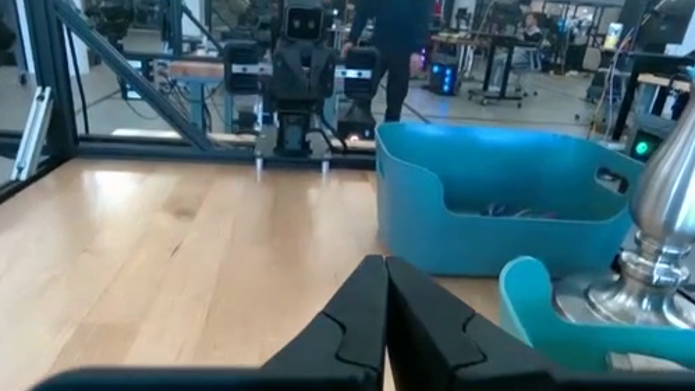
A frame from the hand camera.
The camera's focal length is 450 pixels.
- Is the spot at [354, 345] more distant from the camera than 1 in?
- yes
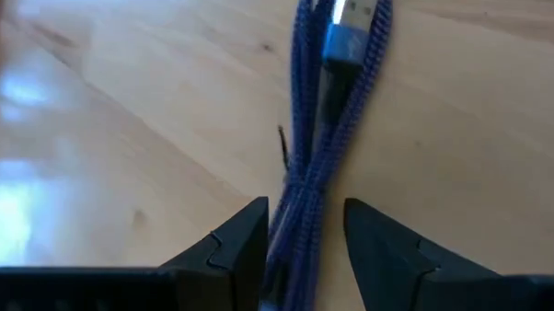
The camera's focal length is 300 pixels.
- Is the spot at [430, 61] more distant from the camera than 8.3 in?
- no
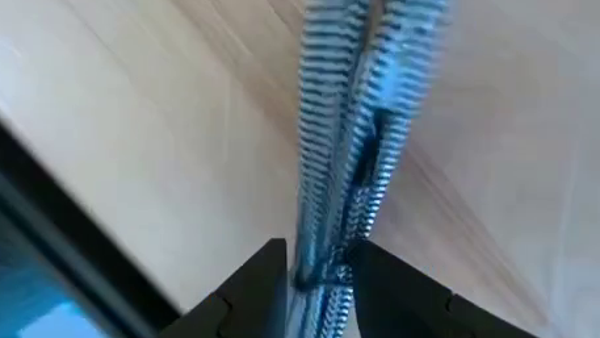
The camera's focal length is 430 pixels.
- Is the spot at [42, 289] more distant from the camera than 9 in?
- no
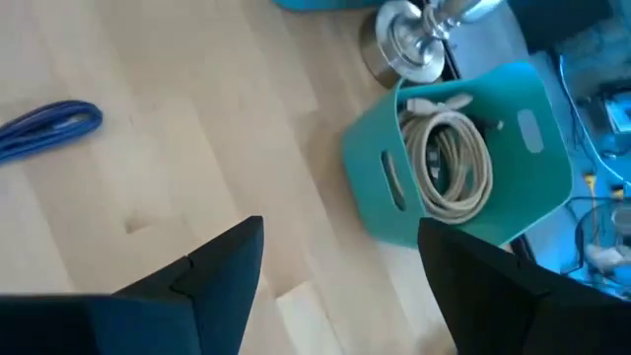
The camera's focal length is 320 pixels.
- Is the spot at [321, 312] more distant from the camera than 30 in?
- no
